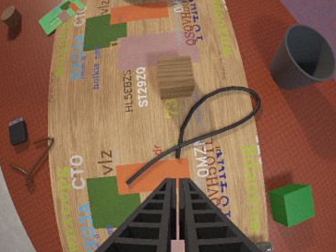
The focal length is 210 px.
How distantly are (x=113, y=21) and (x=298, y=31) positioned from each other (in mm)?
298

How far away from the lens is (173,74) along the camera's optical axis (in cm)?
26.2

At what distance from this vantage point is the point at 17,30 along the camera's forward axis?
335mm

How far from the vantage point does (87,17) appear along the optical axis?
33.1cm

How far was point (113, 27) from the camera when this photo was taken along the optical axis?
1.068 ft

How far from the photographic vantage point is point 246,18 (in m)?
0.333

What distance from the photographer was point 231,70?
310 millimetres

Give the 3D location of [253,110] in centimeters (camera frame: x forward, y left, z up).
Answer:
(30.1, -12.7, 2.4)

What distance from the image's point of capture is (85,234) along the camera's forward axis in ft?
0.868

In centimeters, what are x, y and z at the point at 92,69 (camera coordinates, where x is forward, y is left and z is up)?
(31.1, 11.7, 8.8)

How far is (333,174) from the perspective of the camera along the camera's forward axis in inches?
11.05

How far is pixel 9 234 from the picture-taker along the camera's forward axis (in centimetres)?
85.2

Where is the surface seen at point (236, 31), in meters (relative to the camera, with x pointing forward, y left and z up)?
(0.328, -0.115, 0.164)
